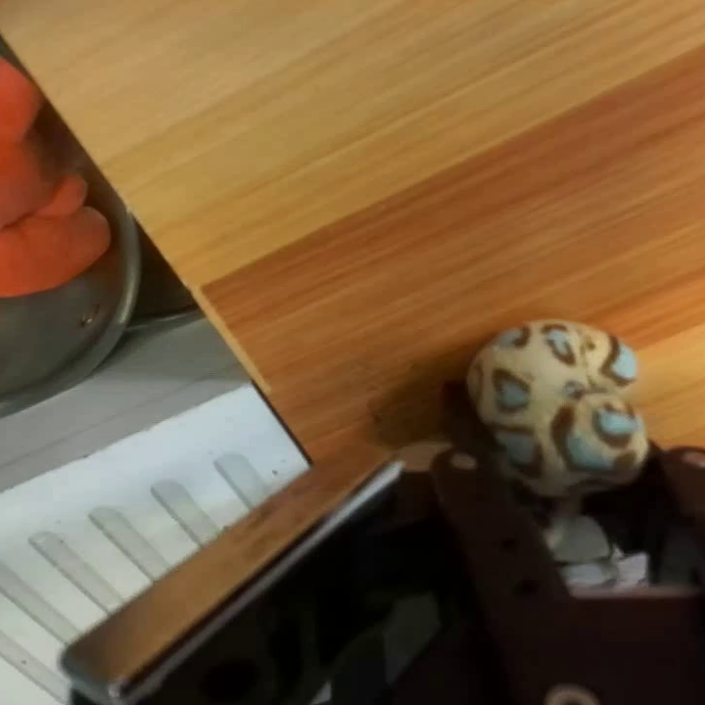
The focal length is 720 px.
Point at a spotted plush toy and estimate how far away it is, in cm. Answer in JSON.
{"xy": [550, 375], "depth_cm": 13.6}
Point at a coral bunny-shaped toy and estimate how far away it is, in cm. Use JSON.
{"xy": [19, 241], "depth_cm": 20.7}
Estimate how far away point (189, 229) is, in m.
0.144
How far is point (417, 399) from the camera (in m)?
0.167
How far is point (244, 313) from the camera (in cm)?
15.5
